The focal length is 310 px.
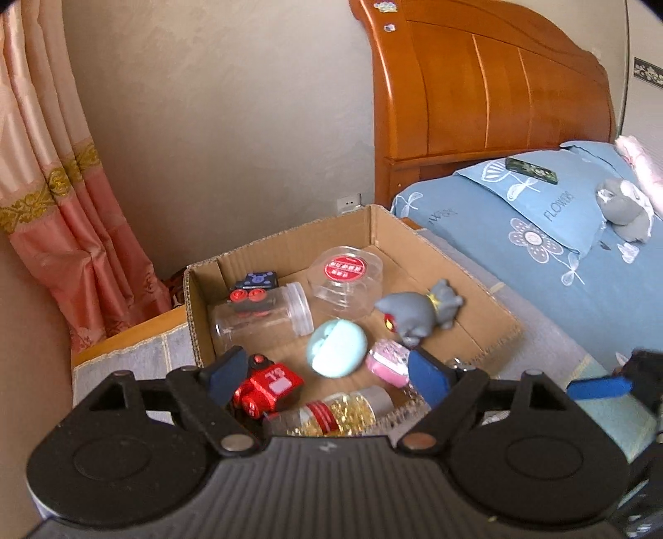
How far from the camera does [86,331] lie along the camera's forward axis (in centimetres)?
48.0

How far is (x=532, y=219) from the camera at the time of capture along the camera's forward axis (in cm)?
63.6

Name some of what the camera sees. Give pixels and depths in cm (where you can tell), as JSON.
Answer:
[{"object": "cardboard box", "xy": [385, 226], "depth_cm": 38.6}, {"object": "grey plush", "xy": [626, 207]}, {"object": "clear jar", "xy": [261, 317]}, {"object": "red toy", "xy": [269, 388], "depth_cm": 22.6}, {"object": "wooden headboard", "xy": [489, 83], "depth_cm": 72.3}, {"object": "dark flat case", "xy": [533, 170], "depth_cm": 67.4}]

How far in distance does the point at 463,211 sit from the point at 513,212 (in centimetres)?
14.6

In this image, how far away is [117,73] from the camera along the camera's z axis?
491 mm

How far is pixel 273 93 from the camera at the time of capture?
0.708 metres

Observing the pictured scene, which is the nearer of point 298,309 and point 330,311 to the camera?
point 298,309

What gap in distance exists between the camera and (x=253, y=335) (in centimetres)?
28.1

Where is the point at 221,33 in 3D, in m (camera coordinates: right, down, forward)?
(-0.264, -0.606, 0.547)

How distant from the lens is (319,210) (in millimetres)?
992

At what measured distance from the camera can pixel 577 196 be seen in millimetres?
605

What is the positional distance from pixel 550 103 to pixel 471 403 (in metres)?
1.353

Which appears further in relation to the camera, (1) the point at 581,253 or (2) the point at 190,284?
(1) the point at 581,253

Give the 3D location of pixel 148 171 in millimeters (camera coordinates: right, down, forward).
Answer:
(-481, -286, 691)

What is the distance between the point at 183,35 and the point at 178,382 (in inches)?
32.10

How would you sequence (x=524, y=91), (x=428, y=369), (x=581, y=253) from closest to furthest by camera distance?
(x=428, y=369) → (x=581, y=253) → (x=524, y=91)

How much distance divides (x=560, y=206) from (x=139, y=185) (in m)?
1.102

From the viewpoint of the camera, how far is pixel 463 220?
2.191 feet
